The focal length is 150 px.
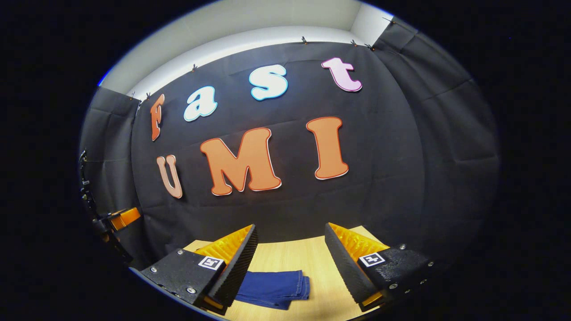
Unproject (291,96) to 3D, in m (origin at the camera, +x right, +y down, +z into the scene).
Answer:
(0.015, -0.259, 0.434)

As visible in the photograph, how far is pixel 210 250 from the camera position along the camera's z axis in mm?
78

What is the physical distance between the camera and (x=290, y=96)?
0.434m

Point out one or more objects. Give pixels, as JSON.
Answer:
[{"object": "jeans", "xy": [276, 288]}, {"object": "table", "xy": [312, 263]}, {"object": "cloth wall", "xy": [383, 178]}]

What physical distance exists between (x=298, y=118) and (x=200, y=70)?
527mm

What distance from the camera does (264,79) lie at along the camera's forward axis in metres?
0.421

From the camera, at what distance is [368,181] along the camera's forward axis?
18.76 inches

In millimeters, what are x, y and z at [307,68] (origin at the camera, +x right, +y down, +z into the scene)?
(76, -399, 411)

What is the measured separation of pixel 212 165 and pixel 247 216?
0.846ft

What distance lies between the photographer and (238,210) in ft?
1.675

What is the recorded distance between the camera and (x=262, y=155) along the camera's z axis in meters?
0.467

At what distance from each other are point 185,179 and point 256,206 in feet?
1.120

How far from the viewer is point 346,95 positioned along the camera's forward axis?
427 mm

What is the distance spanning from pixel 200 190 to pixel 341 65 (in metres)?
0.801

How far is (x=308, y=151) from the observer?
1.523 feet
